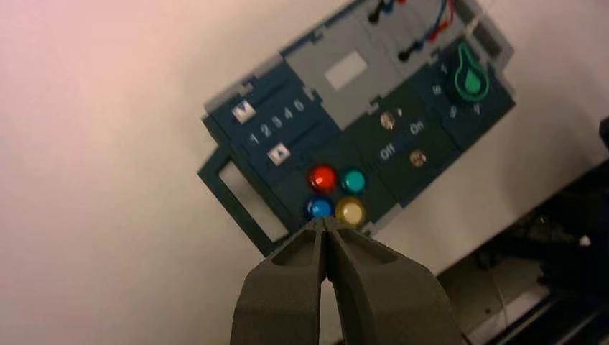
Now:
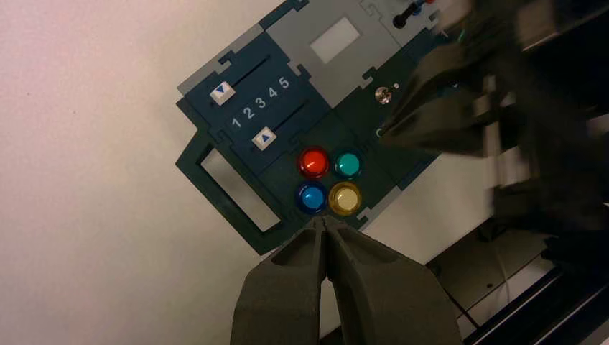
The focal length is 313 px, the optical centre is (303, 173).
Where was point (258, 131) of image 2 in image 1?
[273, 146]
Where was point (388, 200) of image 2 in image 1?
[390, 217]
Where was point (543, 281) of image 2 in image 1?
[539, 306]
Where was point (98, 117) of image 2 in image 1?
[125, 129]
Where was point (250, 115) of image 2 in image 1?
[267, 132]
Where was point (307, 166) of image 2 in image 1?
[316, 180]
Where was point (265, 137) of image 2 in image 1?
[279, 152]
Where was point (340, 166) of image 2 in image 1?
[346, 182]
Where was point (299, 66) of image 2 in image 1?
[312, 91]
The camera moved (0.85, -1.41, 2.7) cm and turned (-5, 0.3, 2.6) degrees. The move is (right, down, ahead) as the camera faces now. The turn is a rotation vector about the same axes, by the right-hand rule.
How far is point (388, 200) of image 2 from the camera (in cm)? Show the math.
In image 1: (390, 217)
Lens distortion: small
Without the rotation = (390, 217) rotated by (5, -0.3, -2.6) degrees = (389, 185)
Disparity in y = 185 - 200 = -15 px
Pixels from centre = 185 - 173 = 12 px
Depth = (focal length * move down - pixels from centre * move ahead) / disparity = (313 * (-1.41) - 12 * 2.7) / (-15) = (-441.33 - 32.4) / (-15) = -473.73 / (-15) = 31.6 cm
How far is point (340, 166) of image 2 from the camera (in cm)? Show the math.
In image 1: (346, 182)
Lens distortion: small
Without the rotation = (346, 182) rotated by (5, -0.3, -2.6) degrees = (344, 153)
Disparity in y = 153 - 166 = -13 px
Pixels from centre = 153 - 173 = -20 px
Depth = (focal length * move down - pixels from centre * move ahead) / disparity = (313 * (-1.41) - (-20) * 2.7) / (-13) = (-441.33 - (-54)) / (-13) = -387.33 / (-13) = 29.8 cm
